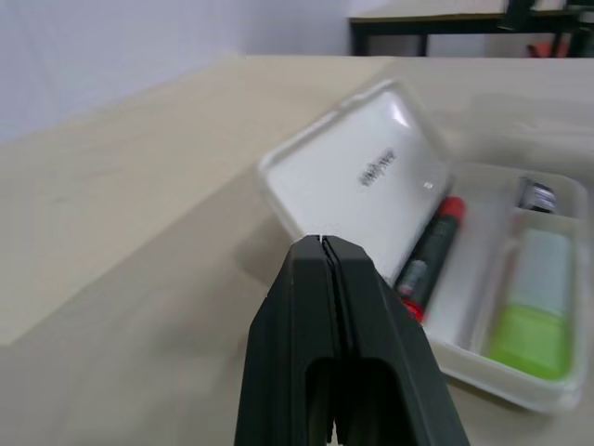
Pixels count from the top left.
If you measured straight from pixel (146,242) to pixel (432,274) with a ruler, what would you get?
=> Approximately 0.205 m.
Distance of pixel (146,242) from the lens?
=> I'd estimate 0.279 m.
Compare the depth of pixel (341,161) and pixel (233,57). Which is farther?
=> Pixel (233,57) is deeper.
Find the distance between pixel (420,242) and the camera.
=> Estimated at 0.215 m.
